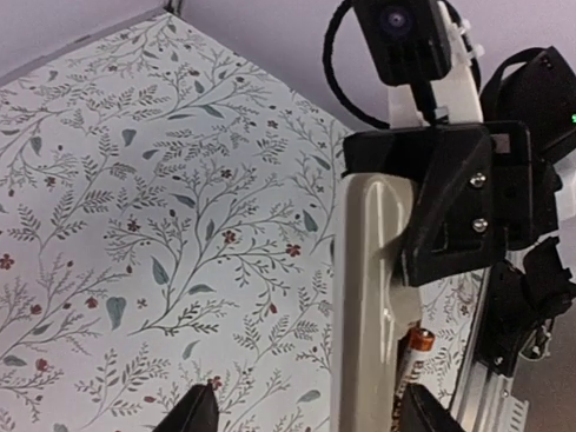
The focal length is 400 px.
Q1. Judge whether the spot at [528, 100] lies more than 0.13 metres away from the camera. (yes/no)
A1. Yes

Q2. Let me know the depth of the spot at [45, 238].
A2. Roughly 0.36 metres

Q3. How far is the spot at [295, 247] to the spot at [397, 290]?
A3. Roughly 0.33 metres

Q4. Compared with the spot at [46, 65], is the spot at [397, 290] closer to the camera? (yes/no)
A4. Yes

